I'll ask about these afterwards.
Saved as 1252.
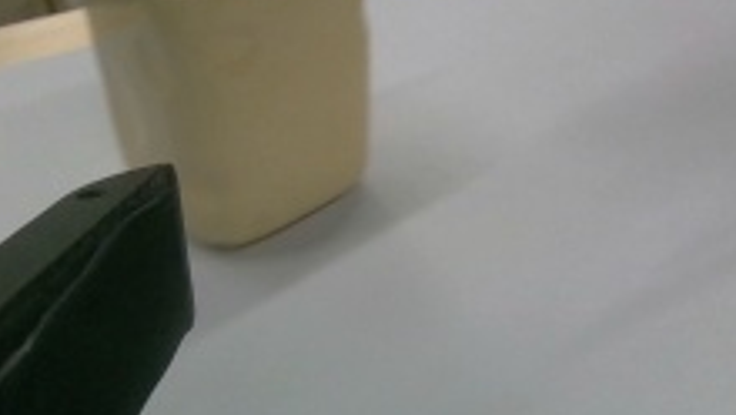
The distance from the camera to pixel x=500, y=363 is 0.249 m.
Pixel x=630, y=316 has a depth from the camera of 0.262 m.
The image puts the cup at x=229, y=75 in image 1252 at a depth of 0.240 m.
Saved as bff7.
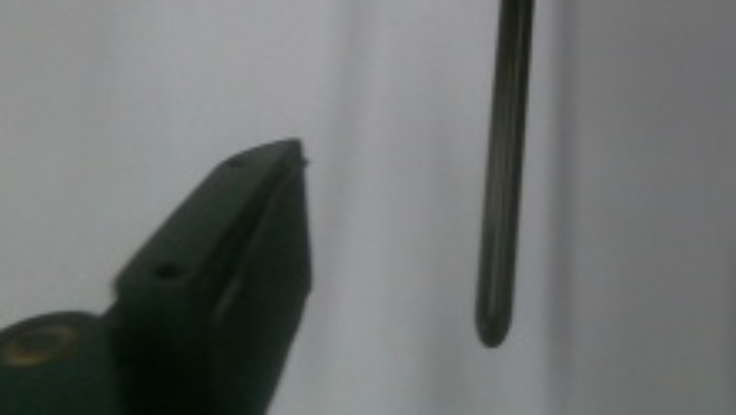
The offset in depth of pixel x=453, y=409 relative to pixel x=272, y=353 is 0.086 m.
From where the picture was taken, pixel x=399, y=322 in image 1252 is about 0.265 m away.
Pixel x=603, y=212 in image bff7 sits 0.172 m from the camera.
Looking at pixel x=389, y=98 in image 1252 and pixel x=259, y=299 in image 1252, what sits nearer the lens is pixel x=259, y=299 in image 1252.
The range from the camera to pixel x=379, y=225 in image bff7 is 0.179 m.
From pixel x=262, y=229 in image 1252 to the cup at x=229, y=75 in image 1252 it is 0.072 m.
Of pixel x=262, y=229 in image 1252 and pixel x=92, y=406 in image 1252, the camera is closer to pixel x=92, y=406 in image 1252.
